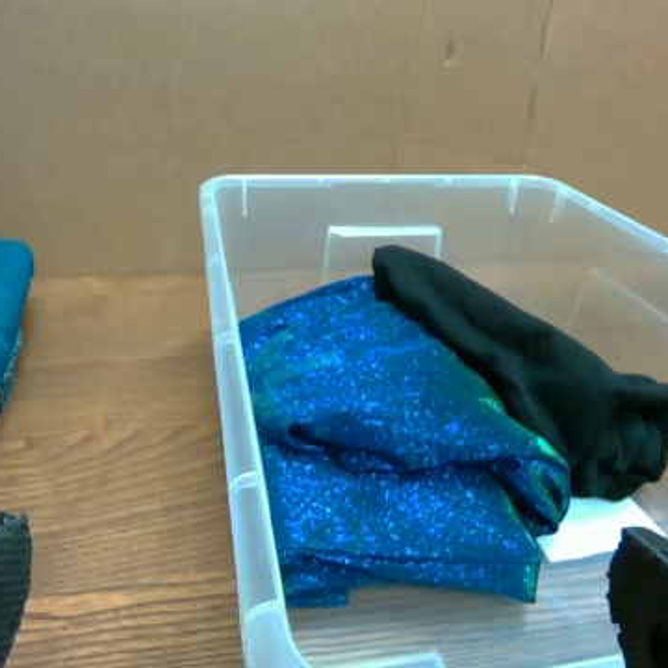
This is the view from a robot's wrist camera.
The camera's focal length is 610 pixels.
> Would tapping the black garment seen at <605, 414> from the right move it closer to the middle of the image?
yes
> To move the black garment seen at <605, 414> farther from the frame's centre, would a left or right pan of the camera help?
left
